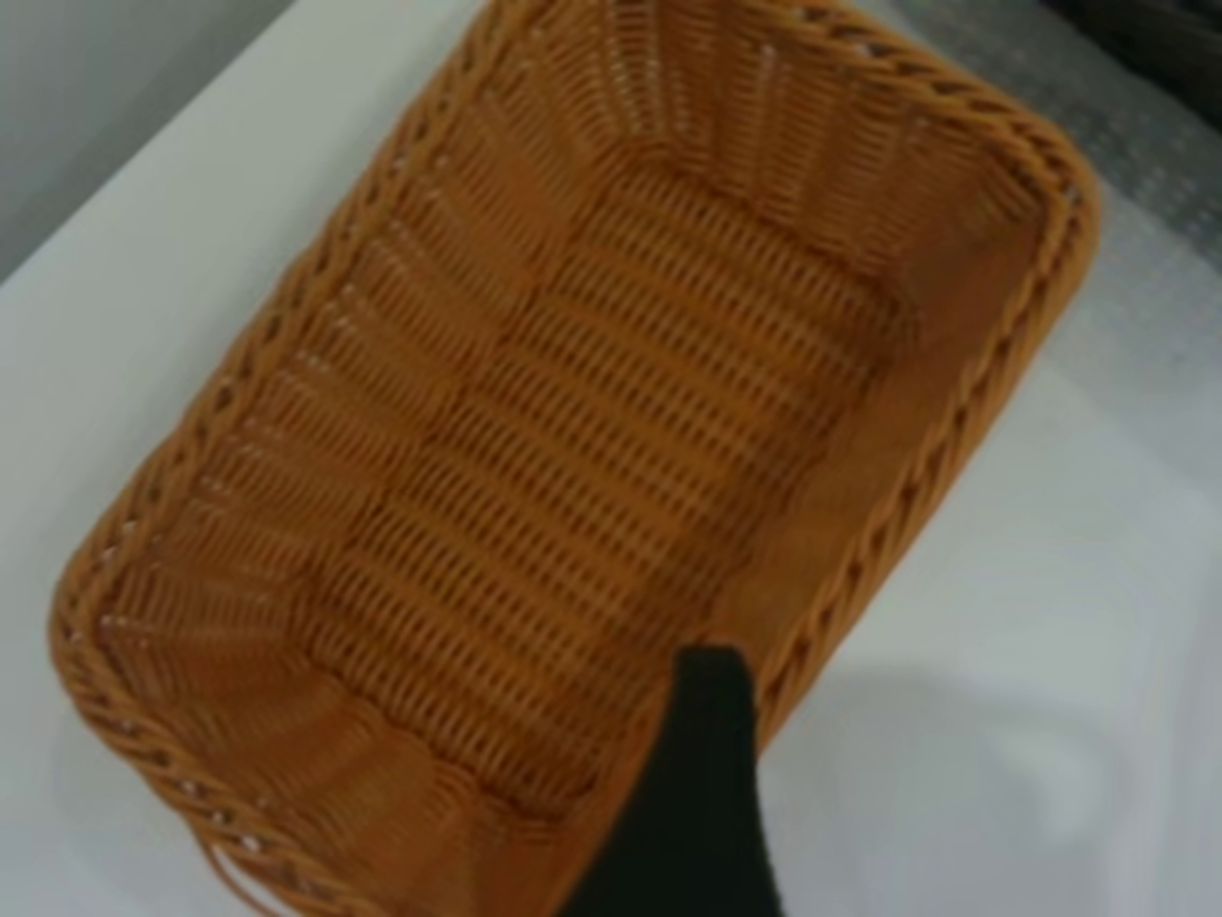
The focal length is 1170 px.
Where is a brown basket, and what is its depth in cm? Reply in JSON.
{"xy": [592, 459], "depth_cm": 46.6}
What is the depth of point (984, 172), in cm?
38.0
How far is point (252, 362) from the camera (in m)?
0.39
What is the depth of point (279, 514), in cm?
43.8
